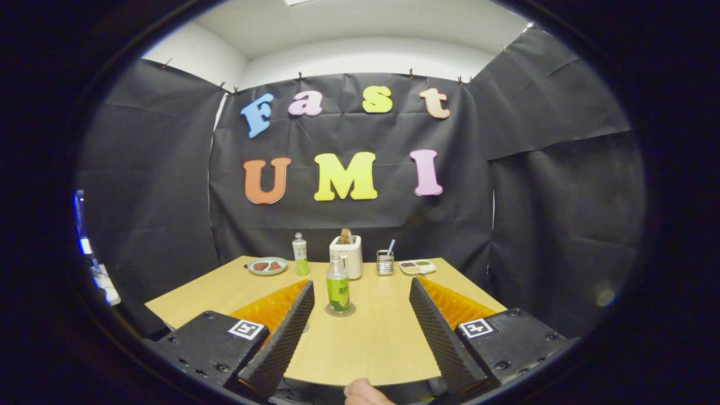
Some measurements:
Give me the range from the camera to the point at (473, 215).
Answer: 100.3 cm
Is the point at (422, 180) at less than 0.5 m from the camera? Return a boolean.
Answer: false
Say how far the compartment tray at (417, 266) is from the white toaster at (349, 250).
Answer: 33.7 cm
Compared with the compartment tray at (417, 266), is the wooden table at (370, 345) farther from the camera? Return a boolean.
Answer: false
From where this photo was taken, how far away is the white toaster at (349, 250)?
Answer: 72.8 cm
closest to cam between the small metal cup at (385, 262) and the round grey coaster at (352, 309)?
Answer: the round grey coaster
